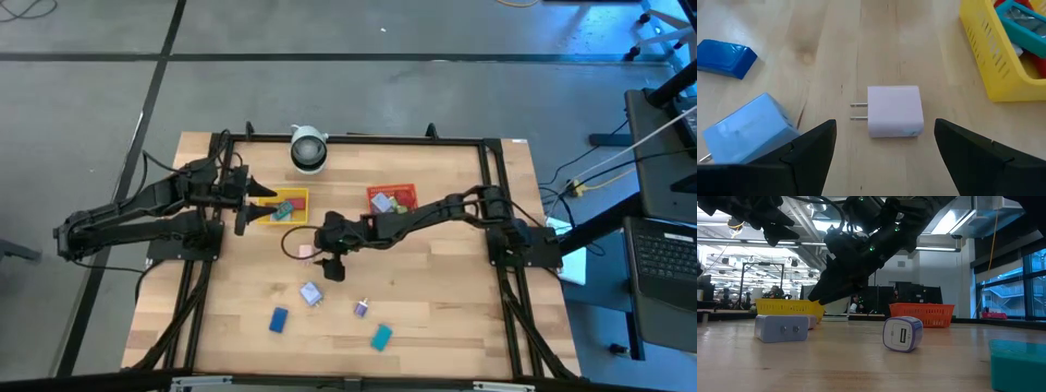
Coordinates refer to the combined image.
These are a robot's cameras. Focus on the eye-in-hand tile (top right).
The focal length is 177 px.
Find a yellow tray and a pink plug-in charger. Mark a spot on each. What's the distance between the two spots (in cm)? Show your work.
Yellow tray: at (994, 60), depth ≈ 14.8 cm
Pink plug-in charger: at (894, 110), depth ≈ 13.5 cm
Difference in the image plane ≈ 9.6 cm
Depth difference = 14.8 - 13.5 = 1.3 cm
Distance = sqrt(difference in the image plane^2 + depth difference^2) = sqrt(9.6^2 + 1.3^2) = 9.7 cm
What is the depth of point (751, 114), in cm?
14.0
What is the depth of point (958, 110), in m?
0.16
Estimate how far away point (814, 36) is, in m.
0.21
